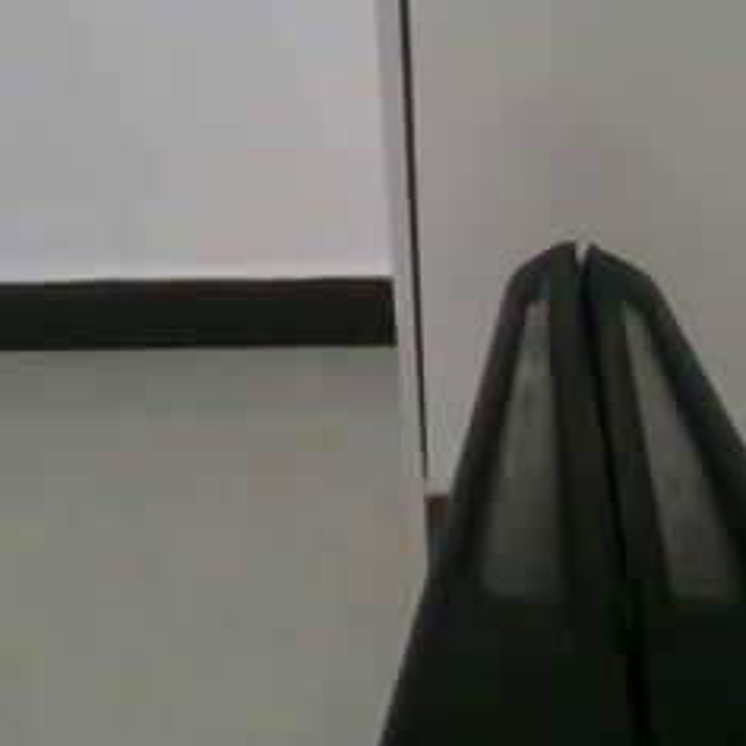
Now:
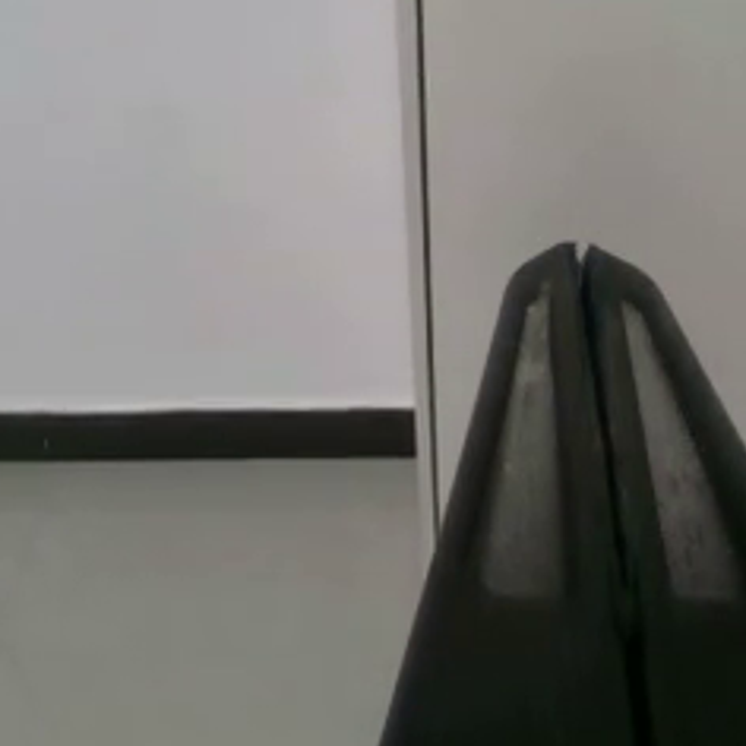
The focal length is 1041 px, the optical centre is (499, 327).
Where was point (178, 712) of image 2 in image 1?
[81, 652]
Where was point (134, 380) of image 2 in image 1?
[39, 239]
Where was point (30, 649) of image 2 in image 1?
out of view
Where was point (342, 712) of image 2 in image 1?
[298, 651]
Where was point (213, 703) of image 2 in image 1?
[128, 640]
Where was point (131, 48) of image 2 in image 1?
out of view
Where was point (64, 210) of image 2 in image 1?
out of view
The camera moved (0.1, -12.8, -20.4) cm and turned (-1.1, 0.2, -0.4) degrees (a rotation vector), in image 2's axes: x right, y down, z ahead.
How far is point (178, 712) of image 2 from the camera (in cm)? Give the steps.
In image 1: (81, 652)
Lens distortion: small
Corrected for the turn = (81, 652) rotated by (1.1, -0.2, 0.4) degrees = (77, 628)
Disparity in x = 77 - 178 = -101 px
Pixels from centre = 77 - 499 = -422 px
Depth = (focal length * move right - pixels from centre * move ahead) / disparity = (1041 * 0.1 - (-422) * (-20.4)) / (-101) = (104.1 - 8608.8) / (-101) = -8504.7 / (-101) = 84.2 cm
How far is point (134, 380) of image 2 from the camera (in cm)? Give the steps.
In image 1: (39, 239)
Lens distortion: small
Corrected for the turn = (39, 239) rotated by (1.1, -0.2, 0.4) degrees = (34, 215)
Disparity in y = 215 - 380 = -165 px
Pixels from centre = 215 - 327 = -112 px
Depth = (focal length * move down - pixels from centre * move ahead) / disparity = (1041 * (-12.8) - (-112) * (-20.4)) / (-165) = (-13324.8 - 2284.8) / (-165) = -15609.6 / (-165) = 94.6 cm
